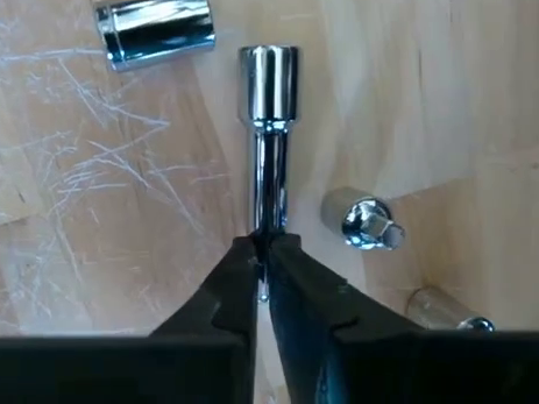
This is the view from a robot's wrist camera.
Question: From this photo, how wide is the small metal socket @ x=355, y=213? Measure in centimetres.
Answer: 1.4 centimetres

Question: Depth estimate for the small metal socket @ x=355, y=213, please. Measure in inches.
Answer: 4.1 inches

